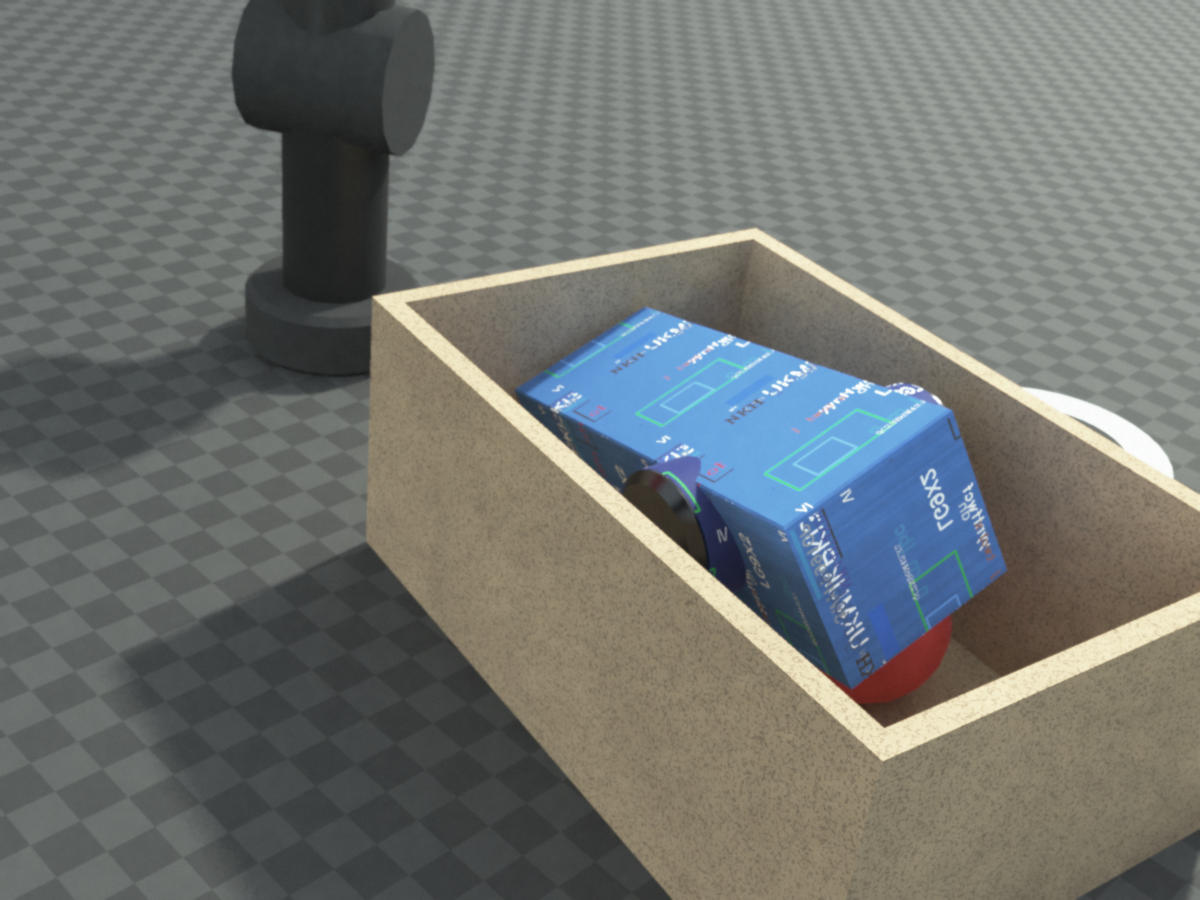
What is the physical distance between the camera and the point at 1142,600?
1.787ft

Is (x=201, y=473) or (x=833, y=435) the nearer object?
(x=833, y=435)

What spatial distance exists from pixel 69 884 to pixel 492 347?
0.27m

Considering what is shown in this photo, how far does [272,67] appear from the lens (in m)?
0.71

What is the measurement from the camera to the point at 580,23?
1.42m

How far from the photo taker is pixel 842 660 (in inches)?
19.35

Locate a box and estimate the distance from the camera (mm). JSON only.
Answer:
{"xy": [789, 479], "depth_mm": 490}

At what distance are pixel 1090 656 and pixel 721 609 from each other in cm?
11.0

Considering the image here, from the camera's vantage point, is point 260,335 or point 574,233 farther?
point 574,233

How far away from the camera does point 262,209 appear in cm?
95.7

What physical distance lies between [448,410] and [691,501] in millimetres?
107

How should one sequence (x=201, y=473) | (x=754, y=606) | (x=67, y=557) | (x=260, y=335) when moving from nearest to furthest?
(x=754, y=606), (x=67, y=557), (x=201, y=473), (x=260, y=335)

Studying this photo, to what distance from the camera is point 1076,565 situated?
56.7 centimetres

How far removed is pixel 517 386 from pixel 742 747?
9.83 inches

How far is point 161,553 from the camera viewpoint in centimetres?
63.2

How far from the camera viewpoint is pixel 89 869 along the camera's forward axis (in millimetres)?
483

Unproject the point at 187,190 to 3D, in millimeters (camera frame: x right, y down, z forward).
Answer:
(-271, -171, 971)

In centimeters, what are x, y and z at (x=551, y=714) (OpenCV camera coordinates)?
(-1.8, 9.7, 54.2)
